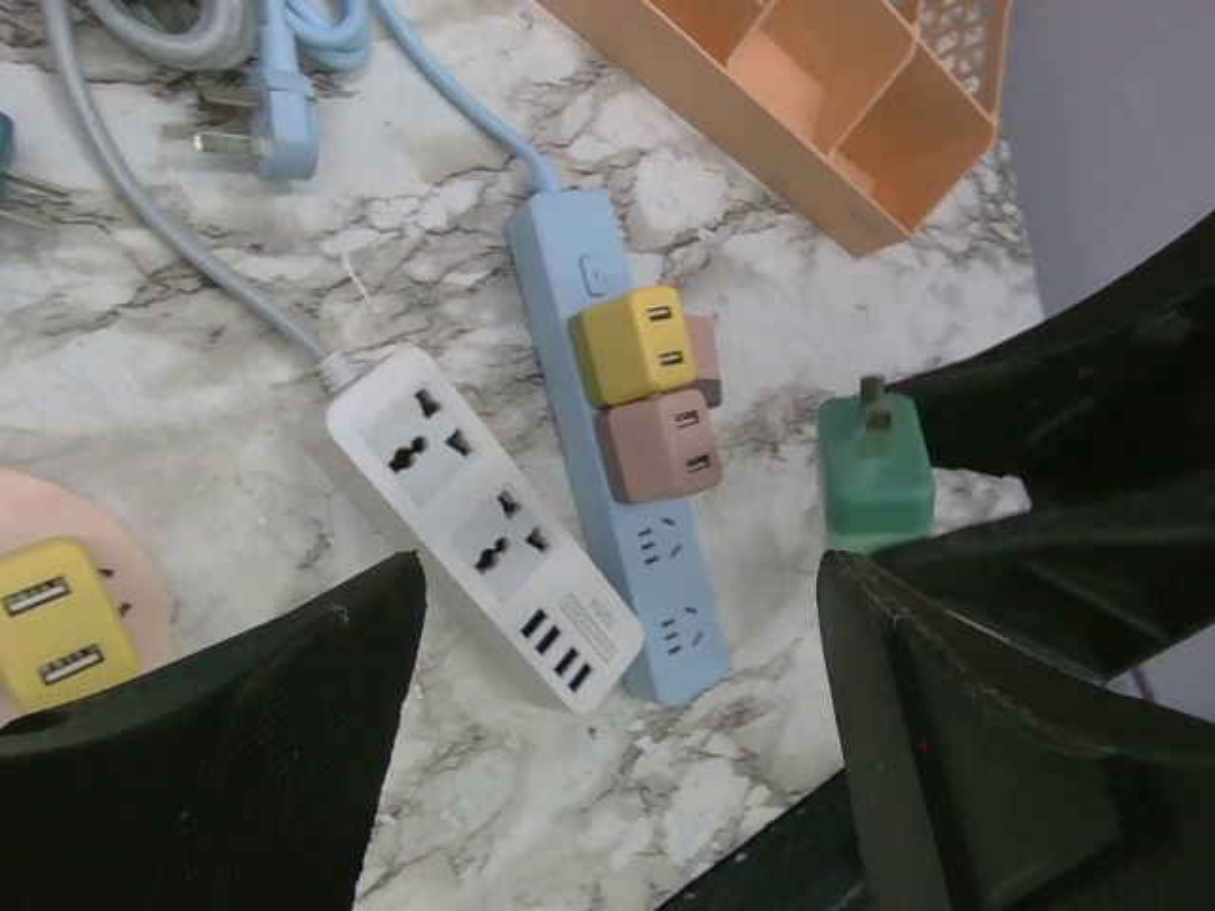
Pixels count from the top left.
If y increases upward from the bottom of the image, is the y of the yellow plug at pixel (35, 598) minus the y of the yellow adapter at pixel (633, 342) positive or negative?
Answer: negative
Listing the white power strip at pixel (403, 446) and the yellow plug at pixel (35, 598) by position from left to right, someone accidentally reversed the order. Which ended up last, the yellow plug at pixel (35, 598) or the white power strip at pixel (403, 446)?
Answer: the yellow plug
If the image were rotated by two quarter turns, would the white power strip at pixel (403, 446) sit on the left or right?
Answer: right
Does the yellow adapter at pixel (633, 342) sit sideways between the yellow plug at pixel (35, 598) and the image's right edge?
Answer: yes
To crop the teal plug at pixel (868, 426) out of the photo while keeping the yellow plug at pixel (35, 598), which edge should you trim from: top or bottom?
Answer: top
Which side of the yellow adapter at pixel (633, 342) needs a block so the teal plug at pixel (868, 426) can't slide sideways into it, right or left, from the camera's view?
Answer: right
